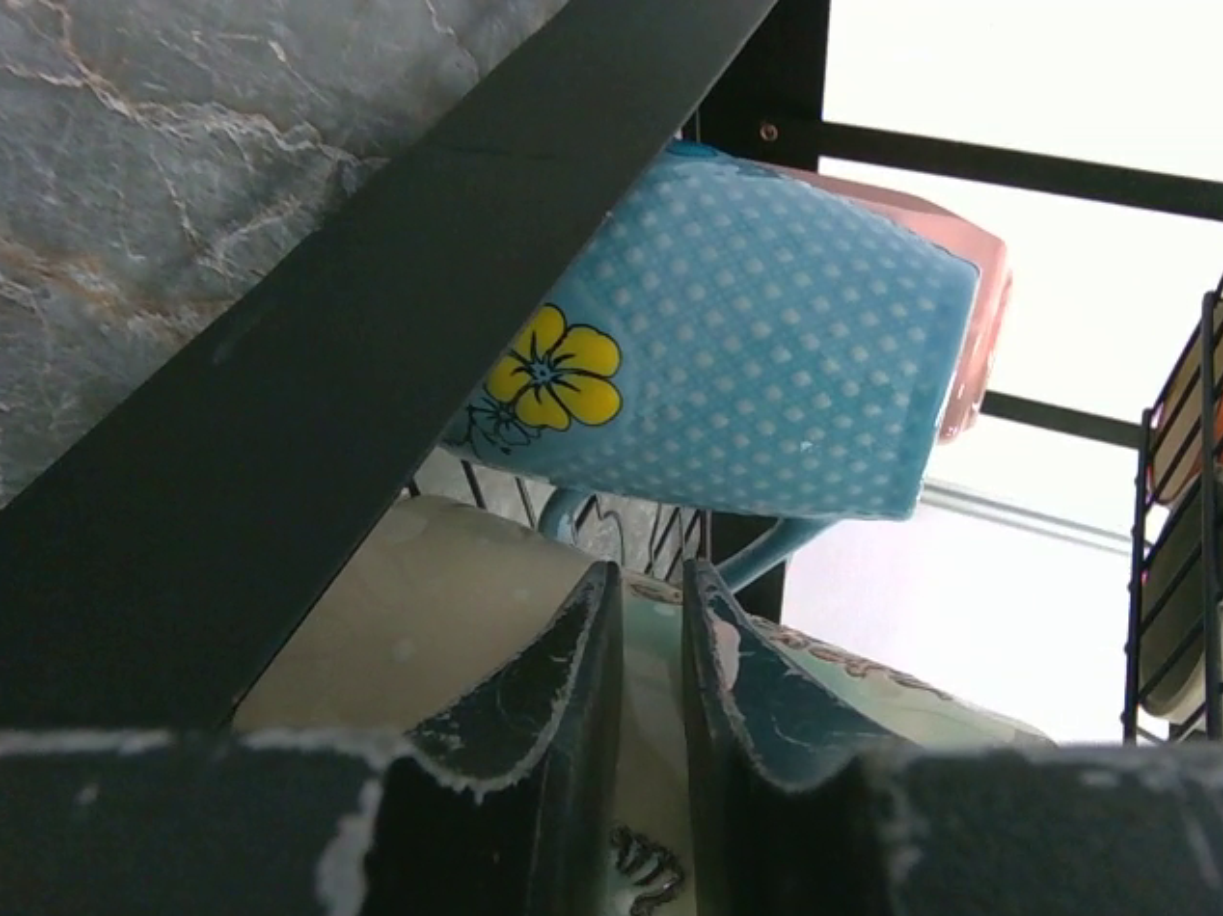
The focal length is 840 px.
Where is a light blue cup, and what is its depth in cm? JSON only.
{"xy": [722, 375], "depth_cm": 15.1}
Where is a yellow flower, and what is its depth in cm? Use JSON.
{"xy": [552, 375], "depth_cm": 15.8}
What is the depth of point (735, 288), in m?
0.151
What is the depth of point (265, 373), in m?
0.124
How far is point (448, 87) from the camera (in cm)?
20.2
